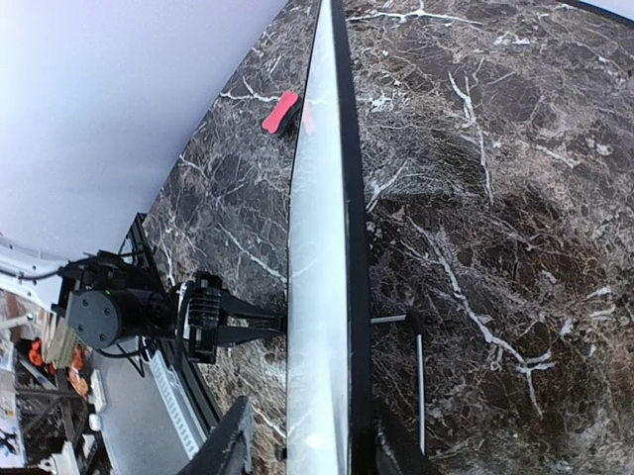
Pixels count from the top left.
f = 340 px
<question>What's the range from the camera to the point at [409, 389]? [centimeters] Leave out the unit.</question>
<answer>28.9</answer>
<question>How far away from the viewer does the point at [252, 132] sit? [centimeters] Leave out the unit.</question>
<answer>54.2</answer>
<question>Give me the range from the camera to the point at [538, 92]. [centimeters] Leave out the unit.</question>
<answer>26.9</answer>
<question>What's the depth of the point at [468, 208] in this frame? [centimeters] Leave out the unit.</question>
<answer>29.8</answer>
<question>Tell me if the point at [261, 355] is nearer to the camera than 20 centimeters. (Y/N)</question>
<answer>N.</answer>
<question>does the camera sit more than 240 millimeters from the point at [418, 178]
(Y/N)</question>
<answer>Y.</answer>
